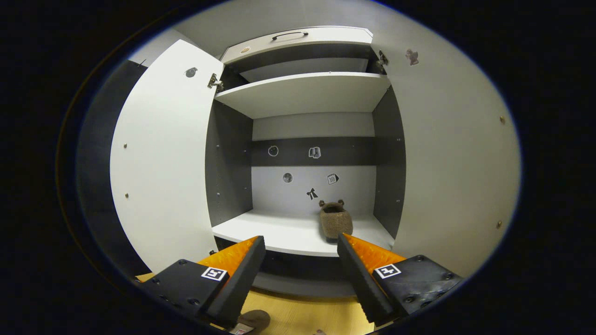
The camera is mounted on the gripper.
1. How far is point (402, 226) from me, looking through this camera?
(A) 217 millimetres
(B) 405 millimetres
(A)
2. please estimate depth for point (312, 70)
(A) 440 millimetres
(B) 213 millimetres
(A)
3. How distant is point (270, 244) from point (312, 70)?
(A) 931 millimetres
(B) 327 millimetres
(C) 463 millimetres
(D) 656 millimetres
(D)
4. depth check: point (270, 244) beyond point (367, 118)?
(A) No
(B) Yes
(A)
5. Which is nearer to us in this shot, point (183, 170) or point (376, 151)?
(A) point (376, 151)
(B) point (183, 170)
(B)
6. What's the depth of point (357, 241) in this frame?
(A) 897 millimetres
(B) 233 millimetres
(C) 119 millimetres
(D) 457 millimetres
(C)
